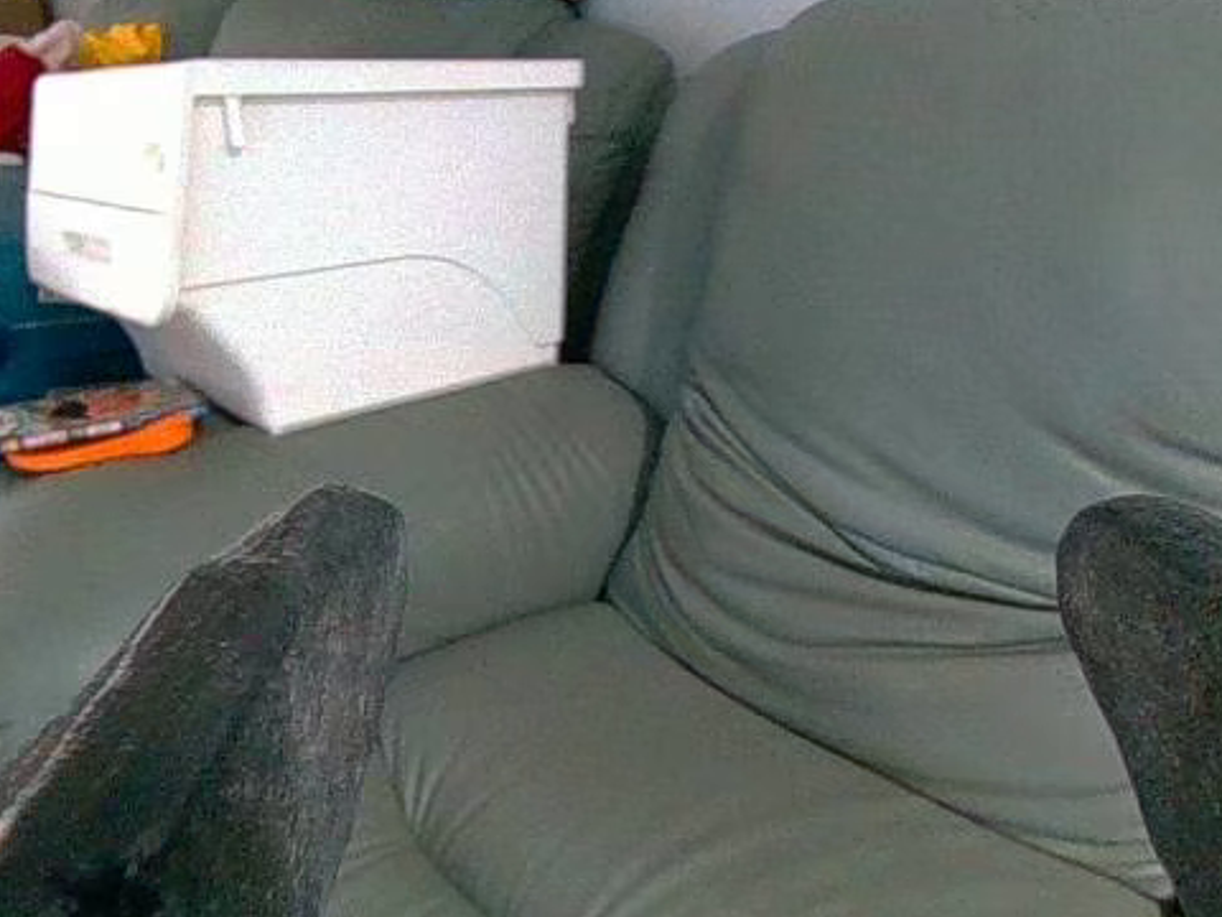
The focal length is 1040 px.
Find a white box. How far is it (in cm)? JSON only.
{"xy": [319, 240], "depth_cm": 81.3}
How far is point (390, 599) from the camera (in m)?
0.098
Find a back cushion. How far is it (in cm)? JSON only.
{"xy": [1060, 248], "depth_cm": 67.2}
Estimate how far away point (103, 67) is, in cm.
145.6
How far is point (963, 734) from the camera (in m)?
0.714
